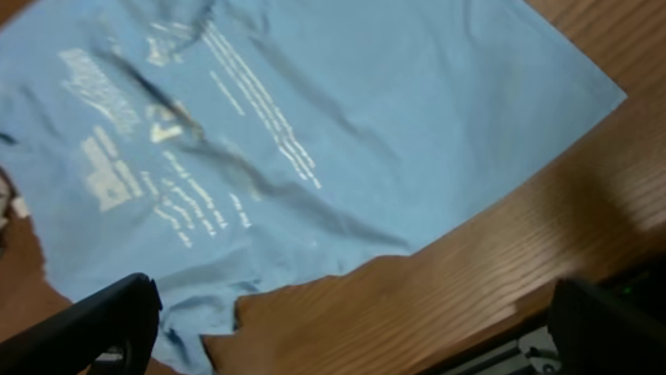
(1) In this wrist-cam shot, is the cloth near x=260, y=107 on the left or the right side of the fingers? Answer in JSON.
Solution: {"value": "left"}
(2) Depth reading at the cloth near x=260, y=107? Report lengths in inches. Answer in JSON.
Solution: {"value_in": 16.7}
